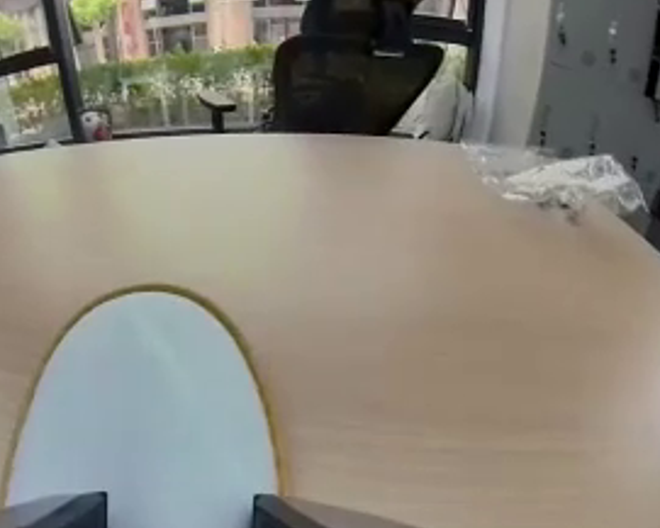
Depth comparison of the spot at <356, 341> and the spot at <196, 79>: the farther is the spot at <196, 79>.
The range from the camera to the spot at <256, 239> is 0.9 feet.
The spot at <54, 45> sits 5.7 feet from the camera.
A straight line from the spot at <93, 30> to the spot at <196, 79> would be 2.5 feet long.
The spot at <247, 81> and the spot at <403, 480> sit about 8.2 feet from each other.
Relative to the camera, the spot at <403, 480> sits at a depth of 0.4 feet.
The range from the camera to the spot at <247, 81> is 7.3 feet.
The distance from the camera to the spot at <93, 30> comes out to 6.1 feet.
